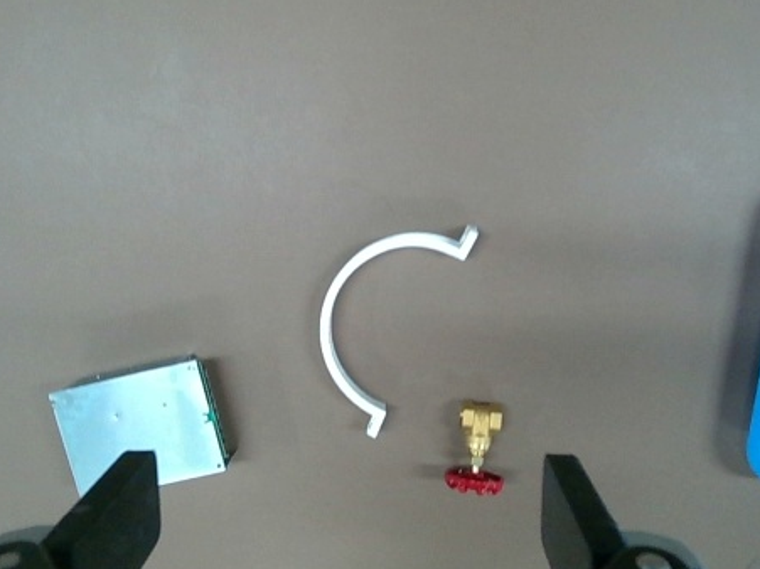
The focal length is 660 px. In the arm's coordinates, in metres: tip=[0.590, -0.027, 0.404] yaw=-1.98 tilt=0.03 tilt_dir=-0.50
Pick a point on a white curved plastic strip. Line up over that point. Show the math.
White curved plastic strip: at (437, 243)
Where the gripper would land: (379, 286)
Gap right in the image: about 0.050 m
Gap up in the image: about 0.038 m
Image right, in the arm's axes = (cos(yaw), sin(yaw)) = (cos(-1.98), sin(-1.98)) = (-0.398, -0.917)
Image up, in the arm's axes = (-sin(yaw), cos(yaw)) = (0.917, -0.398)
Move = gap right * image right + gap up * image up = 0.050 * (-0.398, -0.917) + 0.038 * (0.917, -0.398) = (0.015, -0.061) m
Target = tip + move = (0.590, -0.027) + (0.015, -0.061) = (0.605, -0.088) m
Length of the move = sqrt(0.015^2 + (-0.061)^2) = 0.063 m
Lined up before the move (within 0.02 m)? 0.063 >= 0.02, so no
